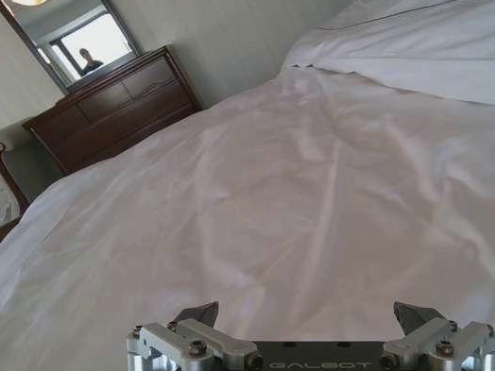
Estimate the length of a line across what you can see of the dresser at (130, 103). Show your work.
True size ≈ 111.3 cm
Edges: (46, 148), (184, 75)
Size in pixels = √((184 - 46)² + (148 - 75)²) = 156 px
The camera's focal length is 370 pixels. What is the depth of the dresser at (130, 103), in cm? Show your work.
Distance from the camera = focal length · true size / size in pixels = 370 · 111.3 / 156 = 264.0 cm
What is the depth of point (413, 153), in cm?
45.5
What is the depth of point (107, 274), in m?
0.55
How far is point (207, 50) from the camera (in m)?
2.98
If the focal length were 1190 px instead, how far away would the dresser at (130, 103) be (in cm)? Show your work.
Distance from the camera = focal length · true size / size in pixels = 1190 · 111.3 / 156 = 849.0 cm
